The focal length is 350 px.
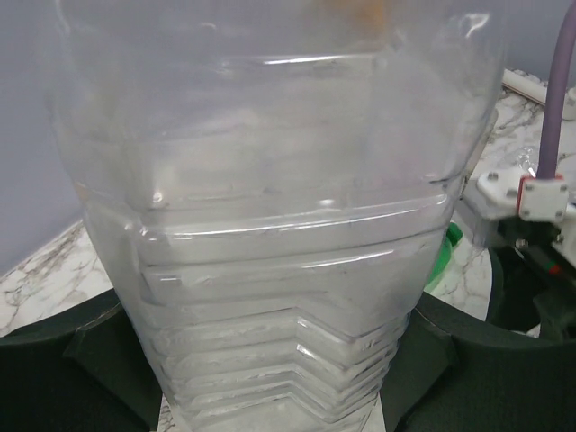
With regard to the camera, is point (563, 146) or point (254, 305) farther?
point (563, 146)

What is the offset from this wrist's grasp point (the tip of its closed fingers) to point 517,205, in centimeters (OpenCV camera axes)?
(12.4, -2.6, 3.2)

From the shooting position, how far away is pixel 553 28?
62.8 cm

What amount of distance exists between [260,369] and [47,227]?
0.68 m

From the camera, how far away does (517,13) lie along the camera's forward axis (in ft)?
2.15

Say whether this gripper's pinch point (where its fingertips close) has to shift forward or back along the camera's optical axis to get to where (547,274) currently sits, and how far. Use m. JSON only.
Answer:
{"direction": "forward", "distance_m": 0.057}

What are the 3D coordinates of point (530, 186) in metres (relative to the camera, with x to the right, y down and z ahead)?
(0.123, -0.017, 0.179)

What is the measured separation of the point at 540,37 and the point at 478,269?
0.49 metres

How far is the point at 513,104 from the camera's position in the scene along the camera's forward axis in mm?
627

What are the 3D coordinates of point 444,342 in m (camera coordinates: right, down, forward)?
(0.031, 0.025, 0.072)

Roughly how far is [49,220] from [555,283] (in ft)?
2.29

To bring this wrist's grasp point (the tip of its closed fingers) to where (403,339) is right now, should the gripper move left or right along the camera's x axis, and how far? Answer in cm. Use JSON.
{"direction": "right", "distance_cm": 3.8}

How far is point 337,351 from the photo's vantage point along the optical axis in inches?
2.60

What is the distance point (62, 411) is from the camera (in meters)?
0.07

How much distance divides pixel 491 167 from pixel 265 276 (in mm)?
602

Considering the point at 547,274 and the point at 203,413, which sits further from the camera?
the point at 547,274

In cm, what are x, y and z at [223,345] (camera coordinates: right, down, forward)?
(-1.2, 2.3, 6.5)

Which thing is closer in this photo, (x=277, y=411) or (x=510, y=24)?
(x=277, y=411)

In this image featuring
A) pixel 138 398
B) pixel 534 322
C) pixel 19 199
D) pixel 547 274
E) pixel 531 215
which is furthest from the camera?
pixel 19 199

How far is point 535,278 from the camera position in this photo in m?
0.25

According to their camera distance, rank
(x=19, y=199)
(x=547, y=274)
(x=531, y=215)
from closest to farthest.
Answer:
(x=531, y=215) < (x=547, y=274) < (x=19, y=199)

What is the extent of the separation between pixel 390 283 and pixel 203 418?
0.156 ft

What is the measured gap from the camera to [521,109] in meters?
0.62

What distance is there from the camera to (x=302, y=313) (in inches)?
2.51

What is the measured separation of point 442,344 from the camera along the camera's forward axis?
0.07 m

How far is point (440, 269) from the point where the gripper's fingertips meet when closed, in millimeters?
366

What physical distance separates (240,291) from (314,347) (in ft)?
0.06
